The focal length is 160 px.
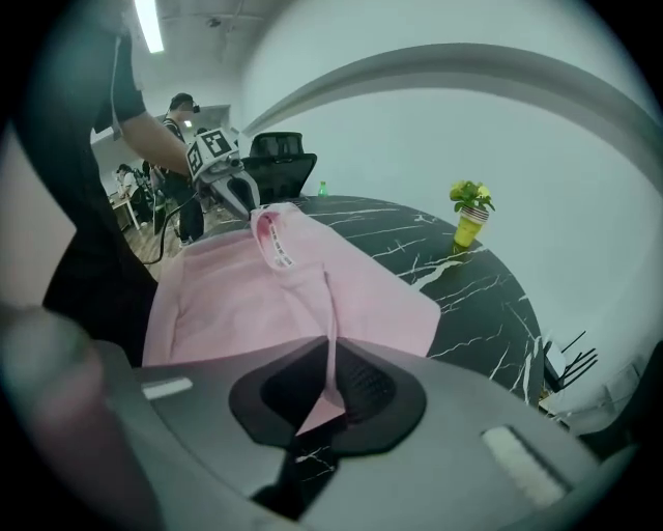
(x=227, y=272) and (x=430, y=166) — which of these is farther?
(x=430, y=166)

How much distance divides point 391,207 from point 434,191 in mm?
374

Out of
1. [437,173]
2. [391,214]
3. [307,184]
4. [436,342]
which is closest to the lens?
[436,342]

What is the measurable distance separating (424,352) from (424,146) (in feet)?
3.01

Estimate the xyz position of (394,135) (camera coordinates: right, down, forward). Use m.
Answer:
(0.332, -0.719, 0.721)

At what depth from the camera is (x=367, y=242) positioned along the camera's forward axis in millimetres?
334

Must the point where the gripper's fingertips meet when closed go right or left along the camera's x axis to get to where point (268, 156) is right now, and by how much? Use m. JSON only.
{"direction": "left", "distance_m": 0.379}

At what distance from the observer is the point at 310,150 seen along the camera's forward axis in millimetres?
1329

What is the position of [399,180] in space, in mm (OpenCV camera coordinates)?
(372, -471, 824)

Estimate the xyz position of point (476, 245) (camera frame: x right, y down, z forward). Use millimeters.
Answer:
(411, -47, 368)

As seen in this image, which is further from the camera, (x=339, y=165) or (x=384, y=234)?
(x=339, y=165)

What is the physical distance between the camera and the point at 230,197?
25.6cm

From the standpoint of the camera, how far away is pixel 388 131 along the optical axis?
731 millimetres

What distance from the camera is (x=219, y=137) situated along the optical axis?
0.21 metres

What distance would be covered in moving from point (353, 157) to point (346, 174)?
146mm

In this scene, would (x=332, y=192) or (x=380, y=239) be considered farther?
(x=332, y=192)

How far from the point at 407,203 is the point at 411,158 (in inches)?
10.15

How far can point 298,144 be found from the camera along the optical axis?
855 mm

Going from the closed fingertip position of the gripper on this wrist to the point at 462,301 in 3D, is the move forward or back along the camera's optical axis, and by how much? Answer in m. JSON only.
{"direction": "forward", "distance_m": 0.098}

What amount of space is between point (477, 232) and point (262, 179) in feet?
3.64

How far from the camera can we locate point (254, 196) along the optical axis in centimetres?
30.0

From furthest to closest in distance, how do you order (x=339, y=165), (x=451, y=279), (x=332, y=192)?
(x=332, y=192), (x=339, y=165), (x=451, y=279)

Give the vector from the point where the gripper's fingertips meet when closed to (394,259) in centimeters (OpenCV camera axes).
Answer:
(11.7, -5.6, 18.0)

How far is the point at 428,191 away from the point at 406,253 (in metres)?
0.65

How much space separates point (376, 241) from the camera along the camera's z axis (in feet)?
1.11

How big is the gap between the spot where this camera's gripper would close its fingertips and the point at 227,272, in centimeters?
17.9

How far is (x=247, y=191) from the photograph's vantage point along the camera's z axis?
11.79 inches
